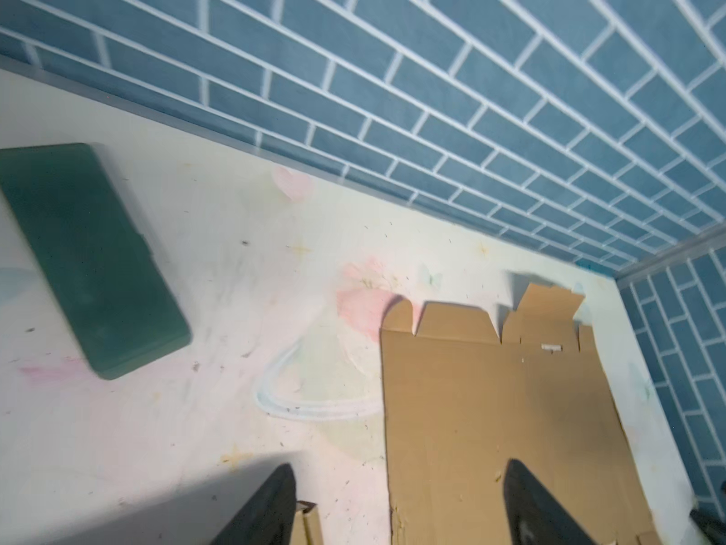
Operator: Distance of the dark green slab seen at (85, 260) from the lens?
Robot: 249mm
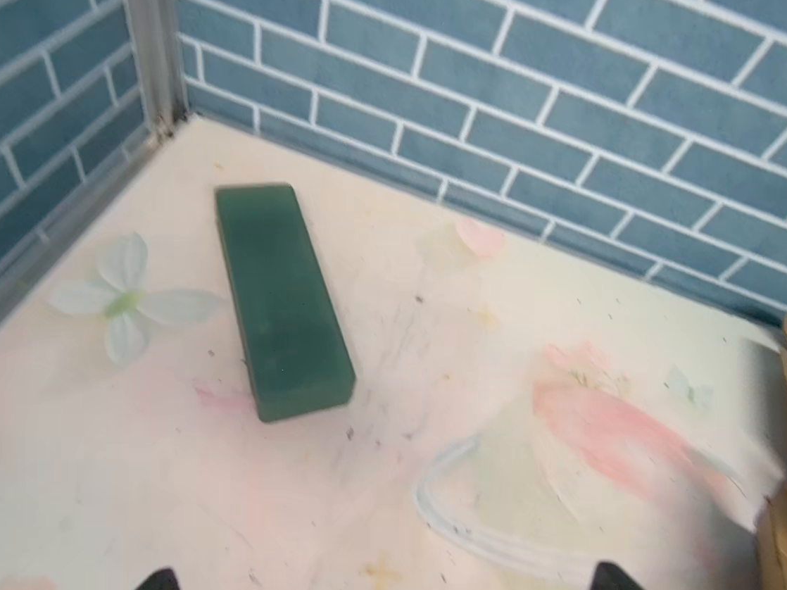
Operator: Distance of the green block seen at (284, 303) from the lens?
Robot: 351mm
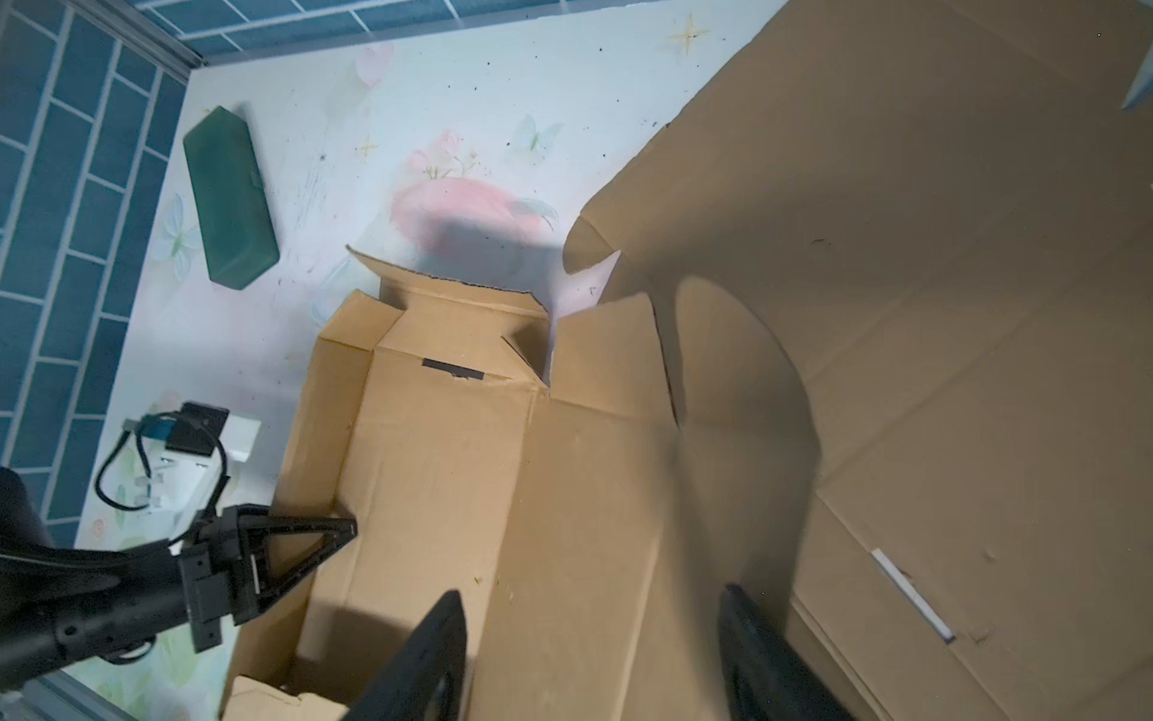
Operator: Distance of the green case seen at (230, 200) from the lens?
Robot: 441mm
